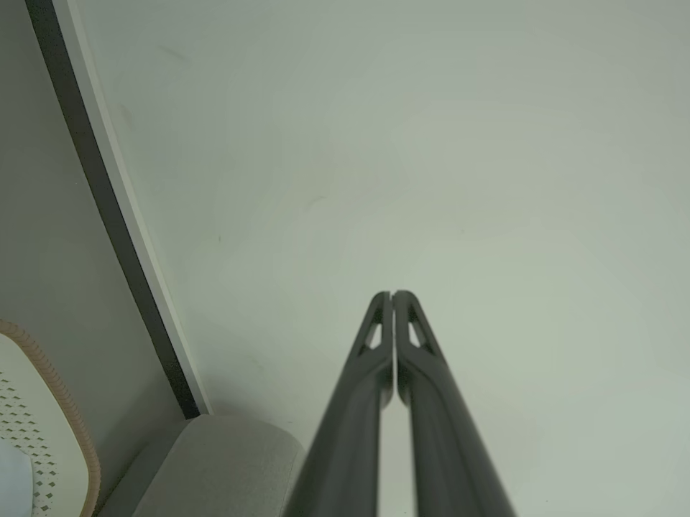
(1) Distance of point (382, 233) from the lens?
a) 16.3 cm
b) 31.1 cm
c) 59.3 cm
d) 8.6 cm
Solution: c) 59.3 cm
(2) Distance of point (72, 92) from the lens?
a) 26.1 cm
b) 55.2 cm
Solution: b) 55.2 cm
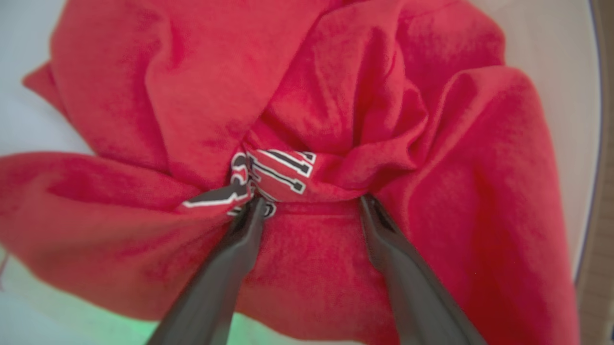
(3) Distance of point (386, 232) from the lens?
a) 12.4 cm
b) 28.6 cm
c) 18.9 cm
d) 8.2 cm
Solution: d) 8.2 cm
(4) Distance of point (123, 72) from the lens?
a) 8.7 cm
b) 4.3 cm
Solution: a) 8.7 cm
